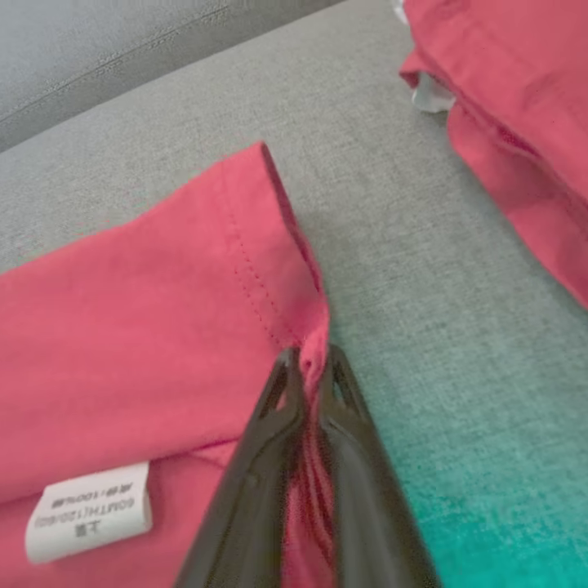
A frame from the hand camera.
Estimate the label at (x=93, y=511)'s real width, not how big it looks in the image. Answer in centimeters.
1.8 centimetres
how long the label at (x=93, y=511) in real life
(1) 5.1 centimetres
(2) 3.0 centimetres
(2) 3.0 centimetres
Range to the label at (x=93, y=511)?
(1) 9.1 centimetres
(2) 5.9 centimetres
(1) 9.1 centimetres
